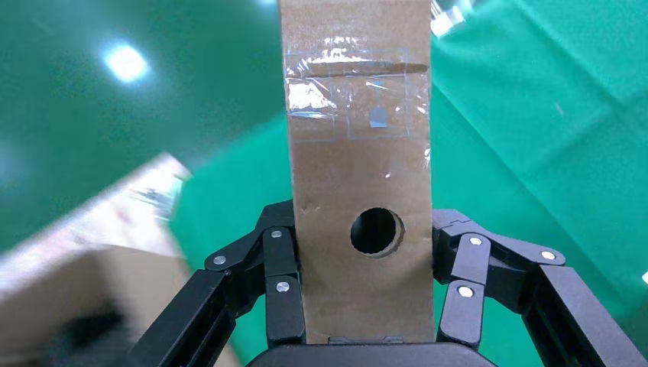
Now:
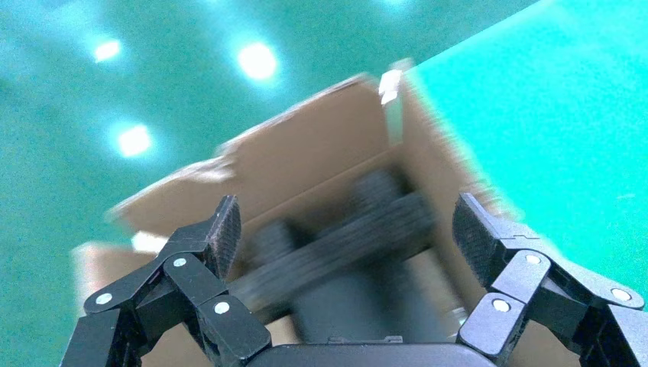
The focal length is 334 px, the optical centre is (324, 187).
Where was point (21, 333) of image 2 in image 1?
out of view
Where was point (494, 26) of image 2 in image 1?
[234, 141]
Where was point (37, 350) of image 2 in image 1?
out of view
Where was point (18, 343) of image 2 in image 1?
out of view
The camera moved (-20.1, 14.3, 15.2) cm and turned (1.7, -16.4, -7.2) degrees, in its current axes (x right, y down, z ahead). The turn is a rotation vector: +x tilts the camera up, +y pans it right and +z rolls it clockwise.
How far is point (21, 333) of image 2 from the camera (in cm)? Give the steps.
Match in image 1: out of view, so can't triangulate
Estimated depth ≈ 45.4 cm
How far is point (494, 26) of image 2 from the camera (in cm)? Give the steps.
Match in image 1: (234, 141)
Lens distortion: small
With the camera's turn undone = (234, 141) rotated by (-1.7, 16.4, 7.2) degrees = (337, 148)
Shift in x = 337 − 494 = -157 px
Pixels from centre = 337 − 324 = 13 px
Depth = (focal length × move right − pixels from centre × move ahead) / shift = (334 × (-20.1) − 13 × 15.2) / (-157) = (-6713.4 − 197.6) / (-157) = -6911 / (-157) = 44.0 cm
